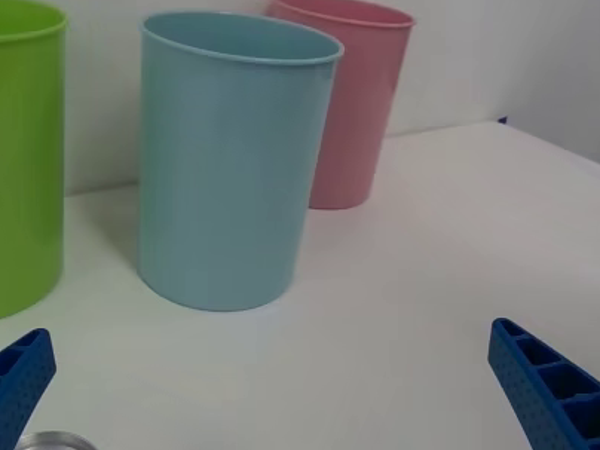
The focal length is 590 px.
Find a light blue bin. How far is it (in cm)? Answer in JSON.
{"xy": [227, 161], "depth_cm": 43.9}
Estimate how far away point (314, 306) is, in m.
0.52
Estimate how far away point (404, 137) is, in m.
0.96
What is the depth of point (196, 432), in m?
0.38
